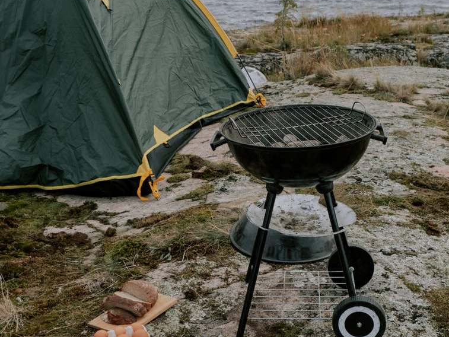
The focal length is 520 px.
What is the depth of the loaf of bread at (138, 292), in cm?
293.6
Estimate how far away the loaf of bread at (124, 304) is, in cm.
286.3
